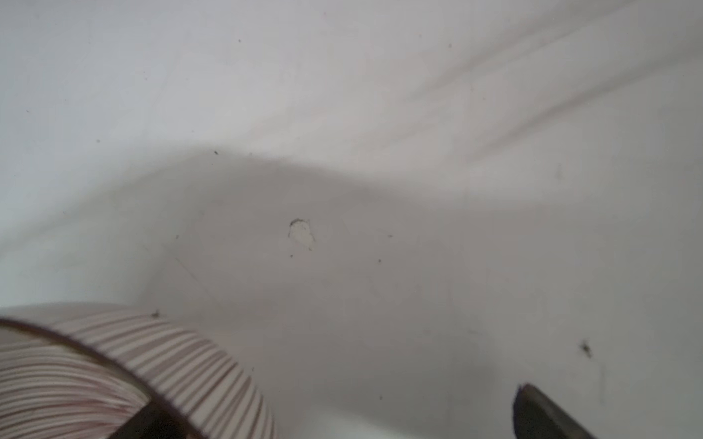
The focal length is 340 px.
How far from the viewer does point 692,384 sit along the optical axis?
10.0 cm

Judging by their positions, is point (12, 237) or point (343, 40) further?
point (12, 237)

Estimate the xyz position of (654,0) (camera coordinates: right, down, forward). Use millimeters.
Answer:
(80, -54, 88)

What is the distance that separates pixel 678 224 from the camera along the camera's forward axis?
0.310 feet

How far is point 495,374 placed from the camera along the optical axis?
0.107 m

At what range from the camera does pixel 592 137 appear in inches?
3.71

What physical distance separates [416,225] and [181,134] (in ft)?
0.264

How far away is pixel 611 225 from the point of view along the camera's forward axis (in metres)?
0.097

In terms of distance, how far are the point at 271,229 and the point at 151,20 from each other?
0.073 m

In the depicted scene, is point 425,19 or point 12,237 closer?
point 425,19

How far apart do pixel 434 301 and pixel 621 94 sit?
2.95 inches

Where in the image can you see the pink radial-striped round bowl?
(217, 362)

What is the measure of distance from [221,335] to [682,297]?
14.2 cm

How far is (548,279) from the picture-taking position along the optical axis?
0.101 meters

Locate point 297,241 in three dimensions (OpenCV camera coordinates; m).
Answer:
(-0.017, 0.007, 0.108)

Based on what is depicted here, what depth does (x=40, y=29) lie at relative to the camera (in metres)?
0.110

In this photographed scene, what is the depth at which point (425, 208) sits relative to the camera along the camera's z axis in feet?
0.335
